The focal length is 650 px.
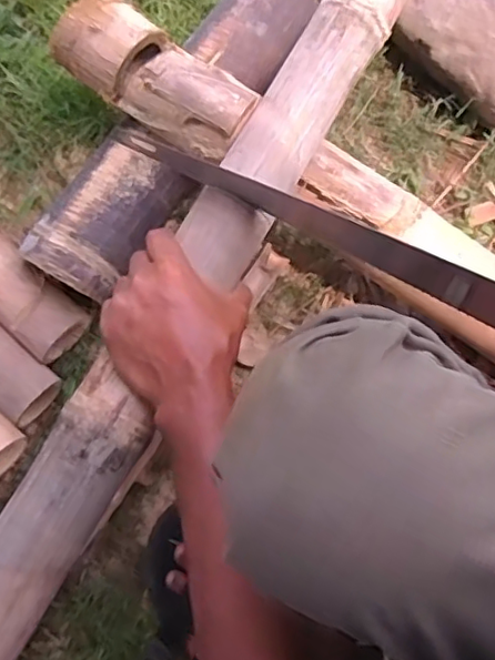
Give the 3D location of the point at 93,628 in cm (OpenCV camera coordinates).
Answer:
(-14.3, 27.7, 66.9)

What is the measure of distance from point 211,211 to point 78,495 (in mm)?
234

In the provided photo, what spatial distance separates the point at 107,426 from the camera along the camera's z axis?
0.50 m

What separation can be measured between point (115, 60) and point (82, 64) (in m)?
0.04

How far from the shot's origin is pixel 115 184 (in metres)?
0.65

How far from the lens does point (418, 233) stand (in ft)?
1.92

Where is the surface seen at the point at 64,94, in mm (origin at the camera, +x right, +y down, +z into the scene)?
(-206, -270, 723)

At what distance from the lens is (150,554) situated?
706mm

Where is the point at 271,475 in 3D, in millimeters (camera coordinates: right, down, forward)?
(9, 51, 244)

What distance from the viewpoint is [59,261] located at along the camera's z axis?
636mm

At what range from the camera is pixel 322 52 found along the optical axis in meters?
0.53

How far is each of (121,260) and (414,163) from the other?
0.36 m

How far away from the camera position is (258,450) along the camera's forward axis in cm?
24.9

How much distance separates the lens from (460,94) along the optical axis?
69.8cm

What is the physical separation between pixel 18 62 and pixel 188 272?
450 millimetres

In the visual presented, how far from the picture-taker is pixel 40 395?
2.234 feet

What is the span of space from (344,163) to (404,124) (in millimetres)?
202
